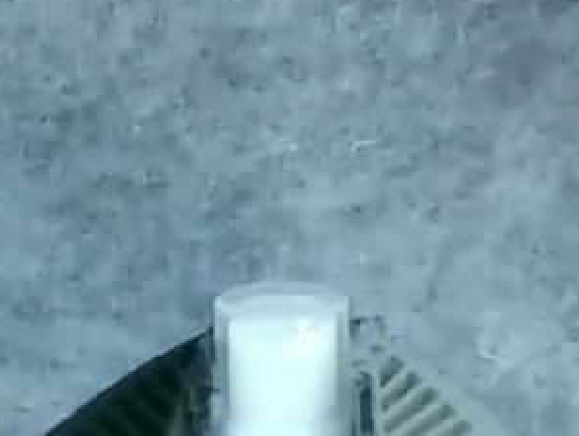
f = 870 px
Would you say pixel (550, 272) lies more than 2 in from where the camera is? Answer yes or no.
Yes
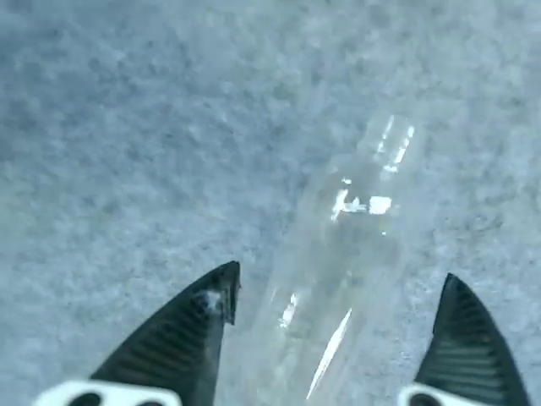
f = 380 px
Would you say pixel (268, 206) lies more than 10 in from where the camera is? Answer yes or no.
No
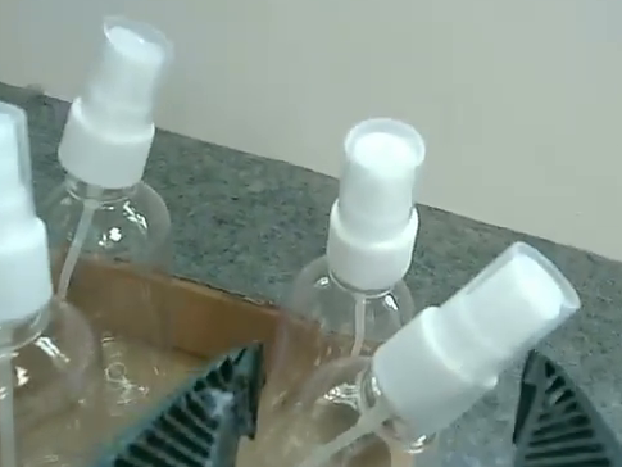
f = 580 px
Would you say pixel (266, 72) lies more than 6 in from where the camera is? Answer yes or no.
Yes
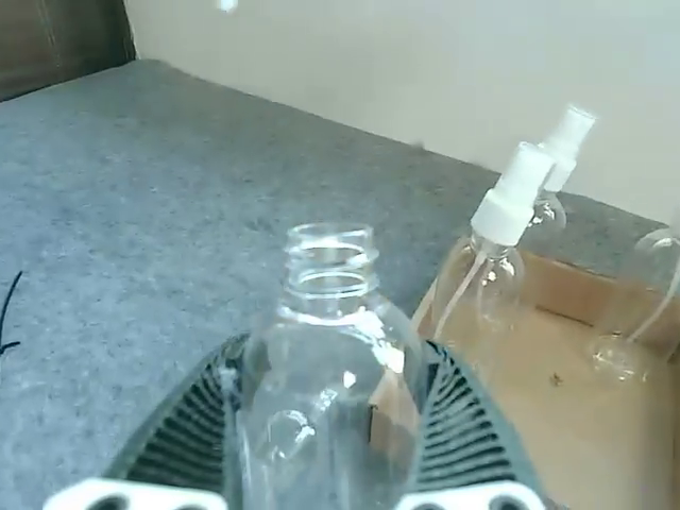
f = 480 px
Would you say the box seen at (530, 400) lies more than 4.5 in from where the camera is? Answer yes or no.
Yes
